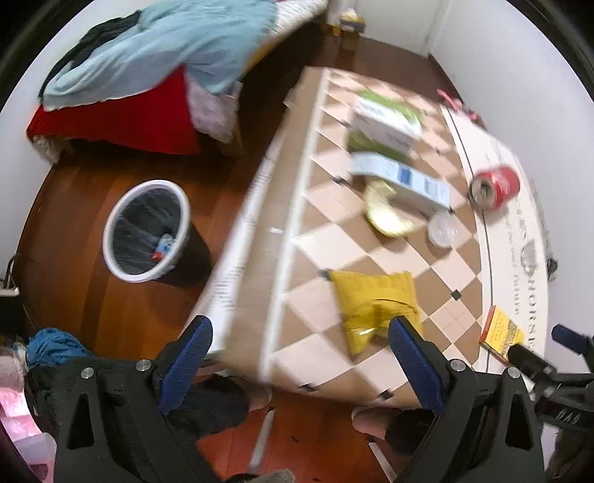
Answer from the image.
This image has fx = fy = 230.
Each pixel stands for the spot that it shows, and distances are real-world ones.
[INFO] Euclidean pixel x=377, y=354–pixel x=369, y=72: 161.9 centimeters
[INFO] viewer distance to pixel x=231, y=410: 32.0 centimeters
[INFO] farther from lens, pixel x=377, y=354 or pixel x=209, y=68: pixel x=209, y=68
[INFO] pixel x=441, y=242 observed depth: 23.9 centimeters
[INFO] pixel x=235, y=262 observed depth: 22.5 centimeters
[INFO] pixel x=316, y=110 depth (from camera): 30.4 centimeters
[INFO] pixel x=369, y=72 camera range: 110.5 centimeters
